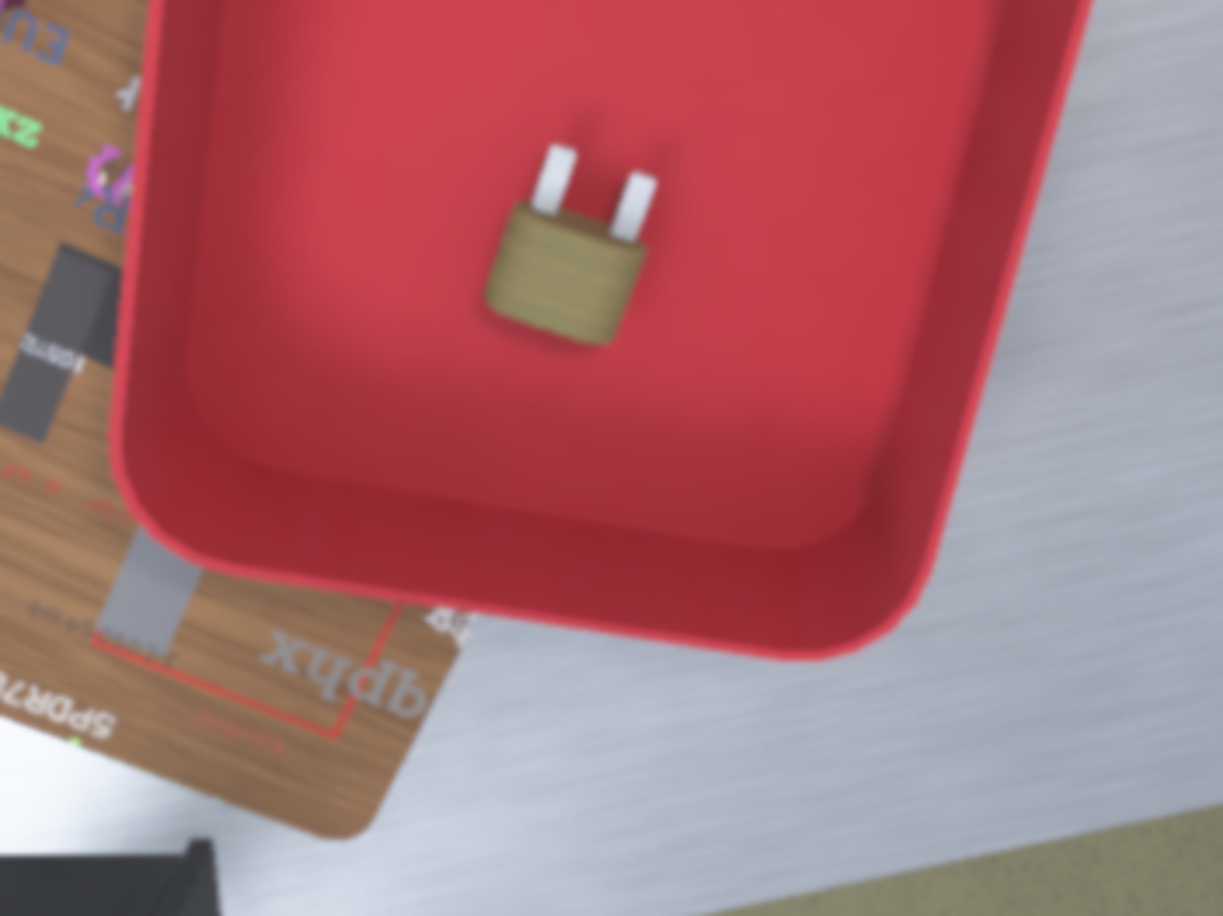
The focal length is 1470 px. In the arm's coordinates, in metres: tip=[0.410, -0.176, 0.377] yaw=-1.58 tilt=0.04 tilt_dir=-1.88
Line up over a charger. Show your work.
Charger: pixel (569, 259)
Where the gripper would land: (652, 95)
Gap right in the image ≈ -0.023 m
Gap up in the image ≈ -0.038 m
Image right, in the arm's axes = (cos(yaw), sin(yaw)) = (cos(-1.58), sin(-1.58)) = (-0.009, -1.000)
Image up, in the arm's axes = (-sin(yaw), cos(yaw)) = (1.000, -0.009)
Move = gap right · image right + gap up · image up = -0.023 · (-0.009, -1.000) + (-0.038) · (1.000, -0.009) = (-0.038, 0.023) m
Goal = tip + move = (0.410, -0.176) + (-0.038, 0.023) = (0.372, -0.153) m
Length of the move = √((-0.038)² + 0.023²) = 0.044 m
Lined up to begin with (within 0.02 m)? 0.044 ≥ 0.02, so no
